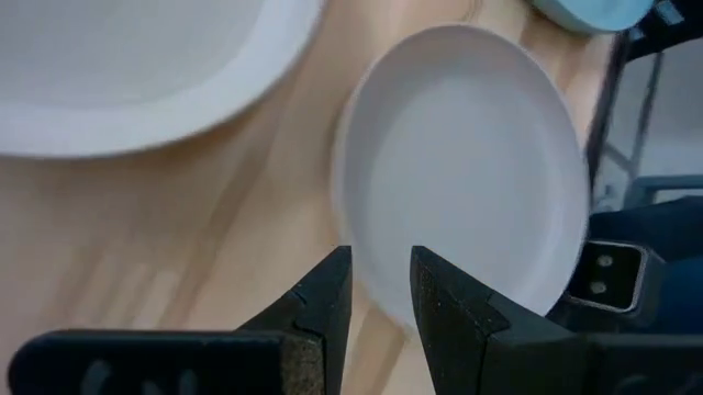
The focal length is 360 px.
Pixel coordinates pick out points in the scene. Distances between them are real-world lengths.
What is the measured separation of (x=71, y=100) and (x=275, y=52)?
0.267ft

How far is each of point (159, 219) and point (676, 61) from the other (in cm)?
195.4

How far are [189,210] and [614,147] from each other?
1.498 metres

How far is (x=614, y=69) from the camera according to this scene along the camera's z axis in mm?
301

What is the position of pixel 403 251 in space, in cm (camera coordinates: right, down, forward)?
(2.9, 3.0, 20.9)

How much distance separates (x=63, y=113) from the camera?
130 millimetres

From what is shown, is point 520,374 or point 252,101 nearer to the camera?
point 520,374

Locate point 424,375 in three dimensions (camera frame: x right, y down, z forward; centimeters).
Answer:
(4.2, 10.5, 21.2)

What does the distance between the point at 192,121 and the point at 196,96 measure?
0.61 inches

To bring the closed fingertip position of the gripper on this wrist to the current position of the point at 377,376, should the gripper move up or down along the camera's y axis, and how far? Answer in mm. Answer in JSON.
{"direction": "down", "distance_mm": 80}

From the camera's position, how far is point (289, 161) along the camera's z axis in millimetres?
182

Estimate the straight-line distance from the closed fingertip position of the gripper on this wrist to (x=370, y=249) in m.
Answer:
0.090

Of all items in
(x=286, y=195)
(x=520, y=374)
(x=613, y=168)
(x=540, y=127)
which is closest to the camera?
(x=520, y=374)

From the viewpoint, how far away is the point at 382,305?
19.8 centimetres

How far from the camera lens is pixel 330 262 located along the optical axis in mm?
90

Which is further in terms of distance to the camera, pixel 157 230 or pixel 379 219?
pixel 379 219

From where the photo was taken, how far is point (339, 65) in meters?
0.197

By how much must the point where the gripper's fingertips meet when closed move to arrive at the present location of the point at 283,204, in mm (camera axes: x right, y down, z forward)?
(-45, -17, 70)

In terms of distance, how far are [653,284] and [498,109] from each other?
0.470 ft

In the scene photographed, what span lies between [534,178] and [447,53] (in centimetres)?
11.1

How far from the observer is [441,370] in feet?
0.265

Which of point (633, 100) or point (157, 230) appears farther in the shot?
point (633, 100)

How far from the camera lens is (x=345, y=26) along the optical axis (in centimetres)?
19.9

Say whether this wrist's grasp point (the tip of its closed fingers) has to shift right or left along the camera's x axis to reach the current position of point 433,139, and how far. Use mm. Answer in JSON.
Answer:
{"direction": "right", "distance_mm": 39}

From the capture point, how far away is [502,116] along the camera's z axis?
9.71 inches

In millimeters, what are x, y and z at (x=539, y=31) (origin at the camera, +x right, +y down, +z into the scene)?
(142, -129, 269)

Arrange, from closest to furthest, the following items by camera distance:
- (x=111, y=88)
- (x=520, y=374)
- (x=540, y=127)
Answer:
1. (x=520, y=374)
2. (x=111, y=88)
3. (x=540, y=127)
